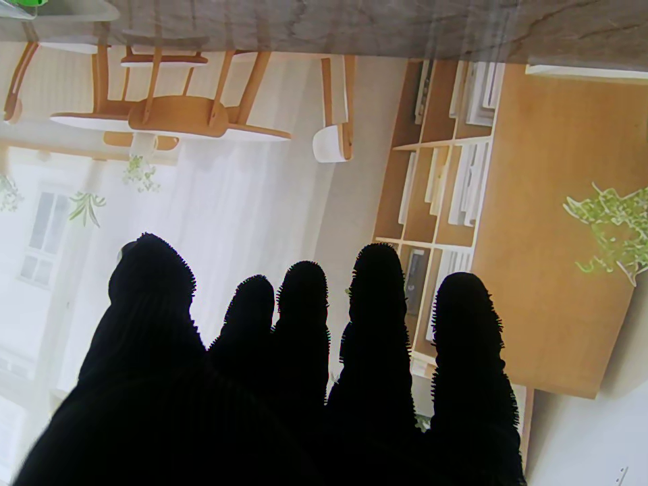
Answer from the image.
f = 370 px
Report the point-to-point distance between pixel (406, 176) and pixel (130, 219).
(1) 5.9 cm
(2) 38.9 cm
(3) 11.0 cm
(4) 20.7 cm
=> 2
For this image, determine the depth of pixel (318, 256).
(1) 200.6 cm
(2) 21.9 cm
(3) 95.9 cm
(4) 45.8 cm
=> 4
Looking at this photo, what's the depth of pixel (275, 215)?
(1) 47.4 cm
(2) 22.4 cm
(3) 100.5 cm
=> 1
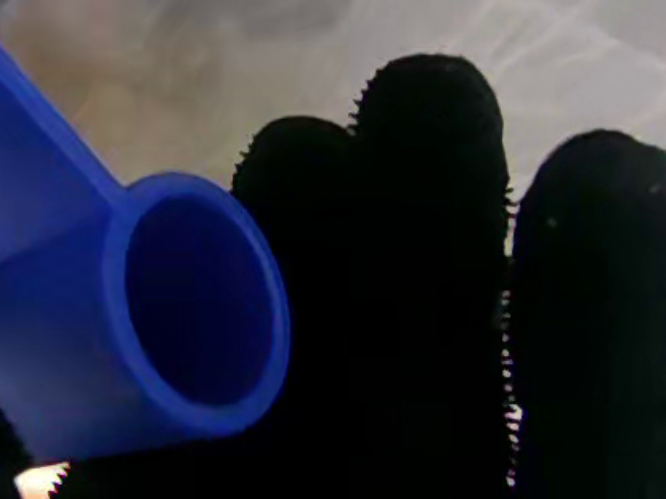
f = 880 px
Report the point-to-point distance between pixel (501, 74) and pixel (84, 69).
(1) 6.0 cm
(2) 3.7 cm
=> 1
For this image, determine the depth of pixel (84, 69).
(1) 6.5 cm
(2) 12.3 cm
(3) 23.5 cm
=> 2
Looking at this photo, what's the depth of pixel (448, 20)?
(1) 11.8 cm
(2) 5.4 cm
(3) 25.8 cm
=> 1
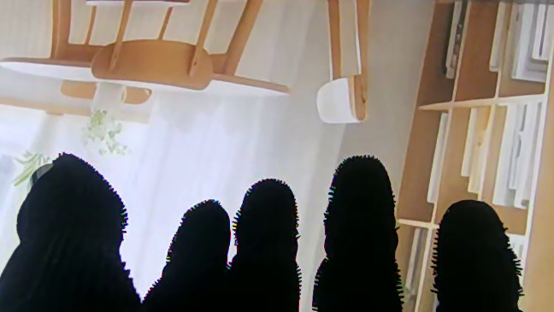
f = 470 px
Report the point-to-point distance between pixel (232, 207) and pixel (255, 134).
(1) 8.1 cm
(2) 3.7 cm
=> 1
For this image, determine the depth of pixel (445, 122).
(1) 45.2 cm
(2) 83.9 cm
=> 1
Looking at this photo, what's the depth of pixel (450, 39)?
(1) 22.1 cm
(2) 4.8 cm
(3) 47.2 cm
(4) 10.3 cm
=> 3
